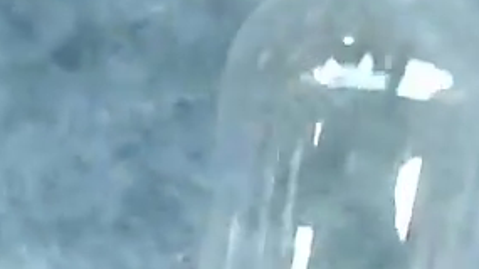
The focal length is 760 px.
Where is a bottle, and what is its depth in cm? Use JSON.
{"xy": [357, 110], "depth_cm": 11.8}
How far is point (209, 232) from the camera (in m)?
0.128
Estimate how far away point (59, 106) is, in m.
0.124
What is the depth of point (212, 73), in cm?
12.3
